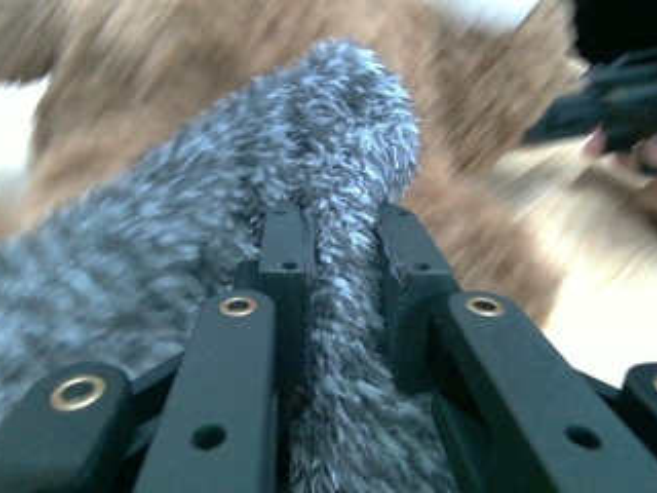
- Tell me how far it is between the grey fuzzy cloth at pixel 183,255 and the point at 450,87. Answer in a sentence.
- The actual distance between the grey fuzzy cloth at pixel 183,255 and the point at 450,87 is close to 158 millimetres.
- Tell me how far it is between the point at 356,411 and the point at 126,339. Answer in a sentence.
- The actual distance between the point at 356,411 and the point at 126,339 is close to 51 millimetres.
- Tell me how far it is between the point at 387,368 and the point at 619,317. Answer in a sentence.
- The actual distance between the point at 387,368 and the point at 619,317 is close to 208 millimetres.
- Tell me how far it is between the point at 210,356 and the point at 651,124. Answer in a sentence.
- The actual distance between the point at 210,356 and the point at 651,124 is close to 260 millimetres.
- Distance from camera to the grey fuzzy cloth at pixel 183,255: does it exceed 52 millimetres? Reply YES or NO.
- YES
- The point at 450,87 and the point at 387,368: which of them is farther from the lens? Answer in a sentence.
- Of the point at 450,87 and the point at 387,368, the one farther from the camera is the point at 450,87.
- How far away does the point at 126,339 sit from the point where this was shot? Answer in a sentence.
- The camera sees the point at 126,339 at a depth of 94 millimetres.
